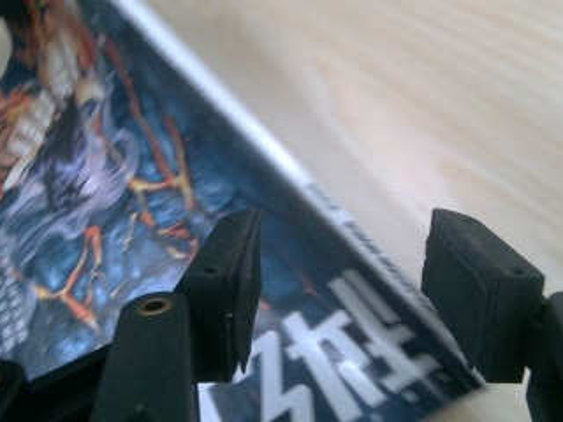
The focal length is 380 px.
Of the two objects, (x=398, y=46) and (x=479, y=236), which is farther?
(x=398, y=46)

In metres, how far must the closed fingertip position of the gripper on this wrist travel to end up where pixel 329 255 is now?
0.035

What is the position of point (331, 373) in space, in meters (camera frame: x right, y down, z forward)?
(0.018, 0.057, 0.132)

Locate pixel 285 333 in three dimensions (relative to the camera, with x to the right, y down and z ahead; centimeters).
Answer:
(0.2, 4.5, 14.2)

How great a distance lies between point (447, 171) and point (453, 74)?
5.1cm

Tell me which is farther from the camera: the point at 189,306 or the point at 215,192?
the point at 215,192

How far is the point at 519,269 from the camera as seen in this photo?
68mm

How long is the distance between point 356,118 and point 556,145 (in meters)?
0.084

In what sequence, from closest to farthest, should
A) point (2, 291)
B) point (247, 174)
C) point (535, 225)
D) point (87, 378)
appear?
point (87, 378) < point (535, 225) < point (247, 174) < point (2, 291)

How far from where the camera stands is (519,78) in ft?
0.527

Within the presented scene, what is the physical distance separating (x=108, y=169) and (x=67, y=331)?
0.075m

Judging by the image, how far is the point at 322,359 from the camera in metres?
0.134

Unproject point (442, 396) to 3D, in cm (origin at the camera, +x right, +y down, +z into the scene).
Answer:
(5.2, 6.0, 11.9)

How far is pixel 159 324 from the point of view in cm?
6.2

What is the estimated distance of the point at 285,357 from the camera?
138mm

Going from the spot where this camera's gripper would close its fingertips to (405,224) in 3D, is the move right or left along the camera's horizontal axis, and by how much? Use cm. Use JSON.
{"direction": "right", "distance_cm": 3.4}

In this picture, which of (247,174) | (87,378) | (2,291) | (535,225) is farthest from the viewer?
(2,291)

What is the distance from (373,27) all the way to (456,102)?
2.54 inches

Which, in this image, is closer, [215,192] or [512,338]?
[512,338]

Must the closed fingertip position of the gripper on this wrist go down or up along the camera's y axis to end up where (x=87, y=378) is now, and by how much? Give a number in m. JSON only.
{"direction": "down", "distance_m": 0.020}

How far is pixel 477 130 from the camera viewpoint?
15.8 centimetres

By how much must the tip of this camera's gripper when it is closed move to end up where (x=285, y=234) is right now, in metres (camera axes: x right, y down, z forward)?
(-0.015, 0.003, 0.044)

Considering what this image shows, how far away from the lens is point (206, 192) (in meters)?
0.171

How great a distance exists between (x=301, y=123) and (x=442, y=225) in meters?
0.112

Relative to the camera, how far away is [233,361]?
2.80 inches

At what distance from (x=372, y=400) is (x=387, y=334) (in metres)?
0.022

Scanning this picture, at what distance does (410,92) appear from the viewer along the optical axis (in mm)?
175
